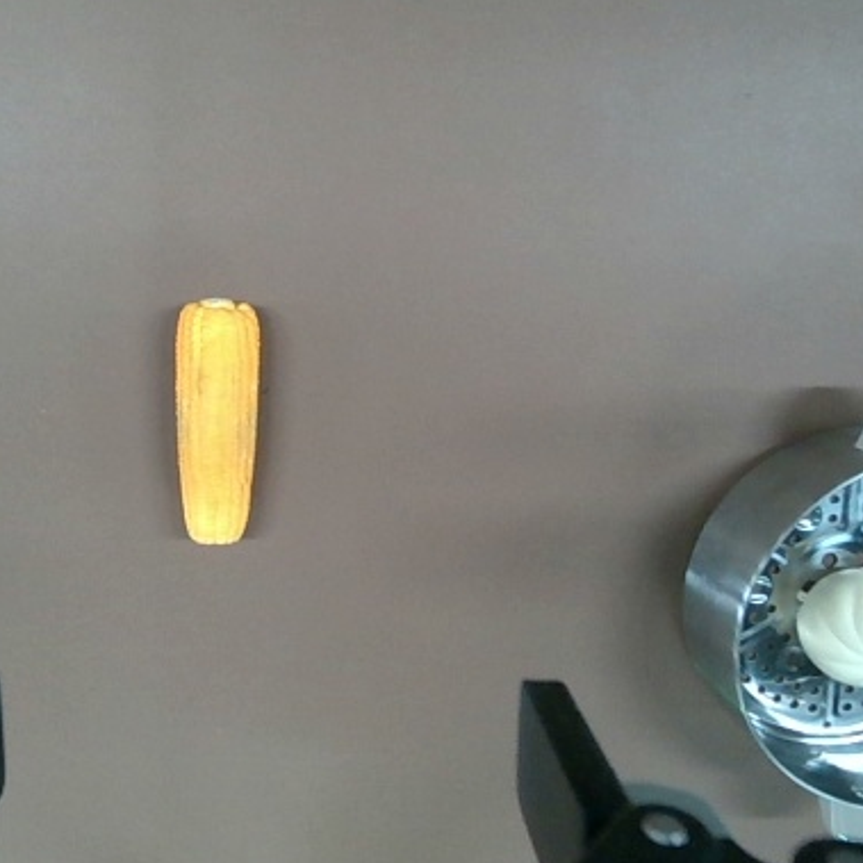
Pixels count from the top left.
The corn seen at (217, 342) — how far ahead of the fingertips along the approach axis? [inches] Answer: 15 in
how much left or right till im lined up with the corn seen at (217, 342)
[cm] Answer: 5 cm left
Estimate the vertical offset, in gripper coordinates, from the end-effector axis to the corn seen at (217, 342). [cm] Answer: 4 cm up
